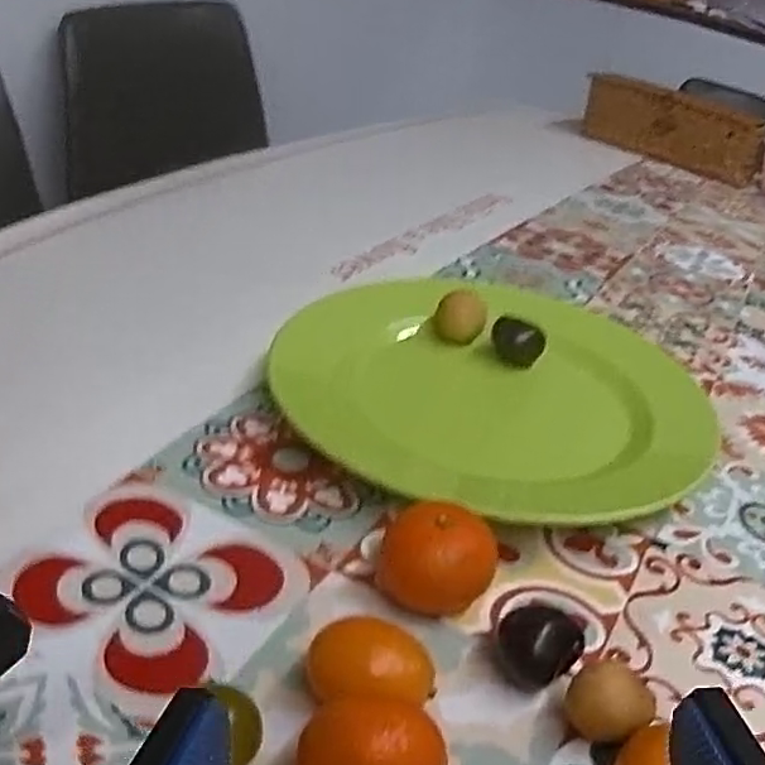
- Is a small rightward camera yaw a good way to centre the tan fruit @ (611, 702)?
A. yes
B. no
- A.
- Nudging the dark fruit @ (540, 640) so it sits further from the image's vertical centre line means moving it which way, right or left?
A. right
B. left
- A.
